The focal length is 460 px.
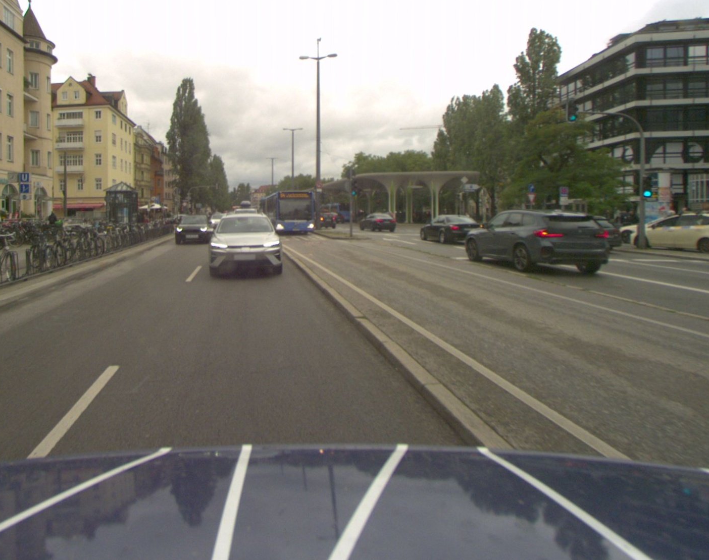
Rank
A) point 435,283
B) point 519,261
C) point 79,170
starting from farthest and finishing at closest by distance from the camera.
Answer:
point 79,170, point 519,261, point 435,283

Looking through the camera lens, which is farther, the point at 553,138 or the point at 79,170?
the point at 79,170

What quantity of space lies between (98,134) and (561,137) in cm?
5782

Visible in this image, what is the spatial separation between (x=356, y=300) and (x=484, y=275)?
523 centimetres

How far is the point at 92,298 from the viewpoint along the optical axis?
8.45 m

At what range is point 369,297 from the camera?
8.70 meters

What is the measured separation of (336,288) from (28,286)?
690 cm

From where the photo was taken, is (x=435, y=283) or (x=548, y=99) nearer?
(x=435, y=283)

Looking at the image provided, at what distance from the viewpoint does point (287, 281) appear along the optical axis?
35.9 feet

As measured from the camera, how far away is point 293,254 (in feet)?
55.7

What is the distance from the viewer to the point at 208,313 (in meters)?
7.49

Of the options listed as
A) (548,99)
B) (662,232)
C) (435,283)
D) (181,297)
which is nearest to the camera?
(181,297)

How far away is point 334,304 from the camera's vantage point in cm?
804

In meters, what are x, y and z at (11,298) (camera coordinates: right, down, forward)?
(-6.58, 0.44, 7.73)

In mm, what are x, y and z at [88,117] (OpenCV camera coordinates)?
(-39097, -23633, 58594)

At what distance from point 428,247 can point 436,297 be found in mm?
14308

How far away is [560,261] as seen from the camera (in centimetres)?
1163

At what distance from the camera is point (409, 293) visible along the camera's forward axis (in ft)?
30.4

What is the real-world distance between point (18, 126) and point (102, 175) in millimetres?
27991

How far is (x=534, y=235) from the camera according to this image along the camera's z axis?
1261cm

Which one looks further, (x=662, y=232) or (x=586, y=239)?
(x=662, y=232)

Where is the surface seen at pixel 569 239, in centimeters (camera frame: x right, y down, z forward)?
(451, -99, 1151)

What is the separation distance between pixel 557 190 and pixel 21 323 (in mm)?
36515
